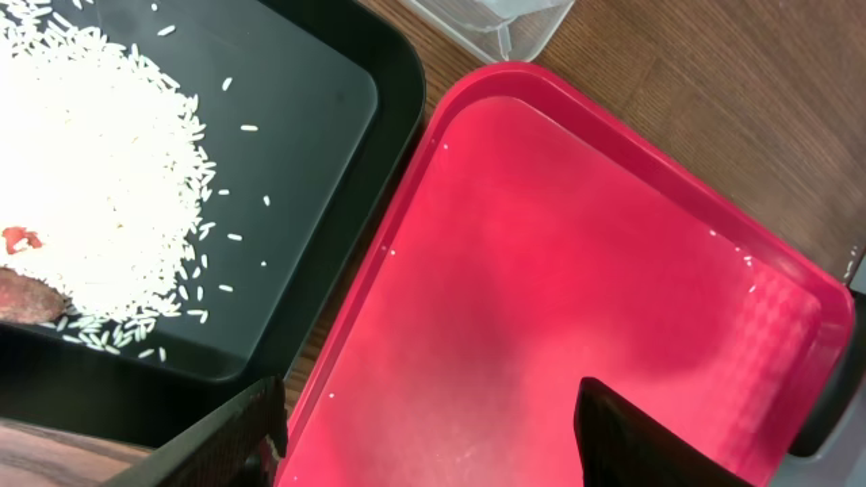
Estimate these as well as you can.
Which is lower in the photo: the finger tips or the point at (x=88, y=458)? the point at (x=88, y=458)
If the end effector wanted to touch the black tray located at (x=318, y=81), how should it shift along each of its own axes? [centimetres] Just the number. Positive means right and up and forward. -5.0, +5.2, +13.4
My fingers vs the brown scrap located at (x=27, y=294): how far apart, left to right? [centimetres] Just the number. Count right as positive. -15.3
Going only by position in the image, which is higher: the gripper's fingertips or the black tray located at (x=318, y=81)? the black tray located at (x=318, y=81)
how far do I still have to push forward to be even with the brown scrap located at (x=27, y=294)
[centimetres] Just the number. 6.9
